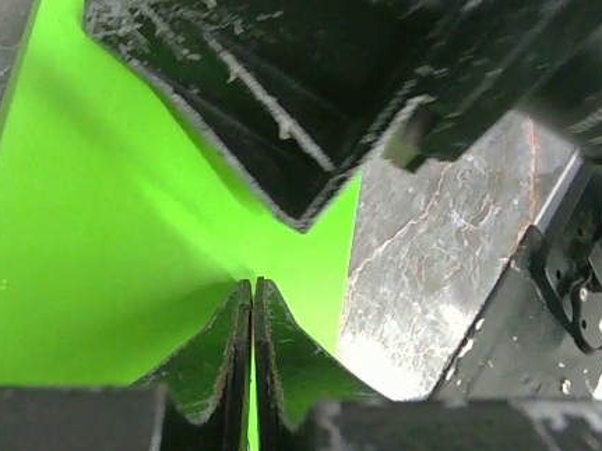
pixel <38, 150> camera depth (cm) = 13.1
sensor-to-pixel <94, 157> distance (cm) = 13.8
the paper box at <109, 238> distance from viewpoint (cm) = 13.6
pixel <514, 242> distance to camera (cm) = 32.2
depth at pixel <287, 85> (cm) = 12.3
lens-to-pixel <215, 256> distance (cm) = 15.0
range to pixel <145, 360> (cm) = 13.6
